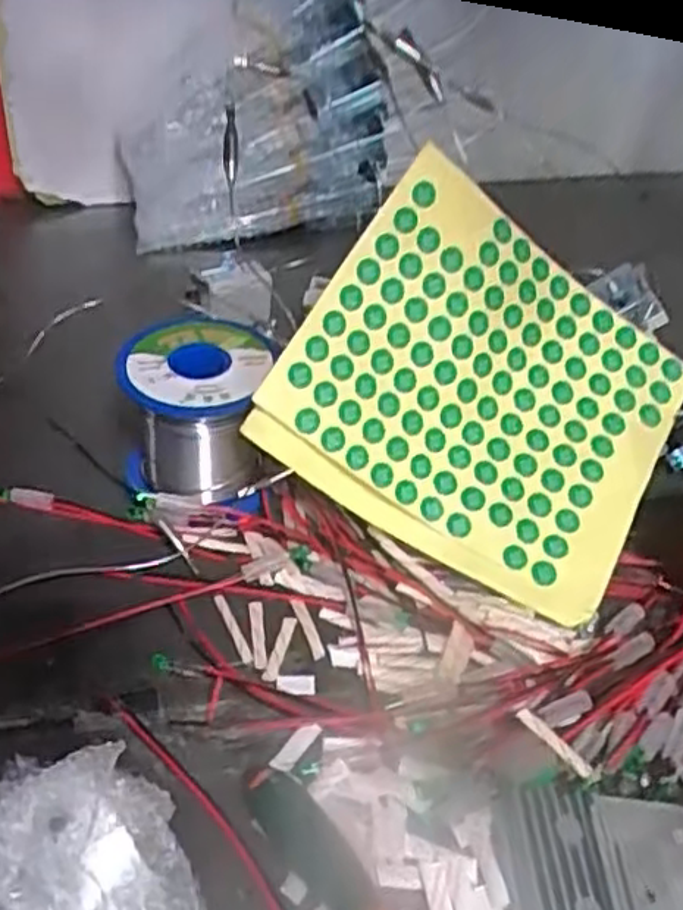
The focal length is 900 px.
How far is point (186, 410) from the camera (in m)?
0.36
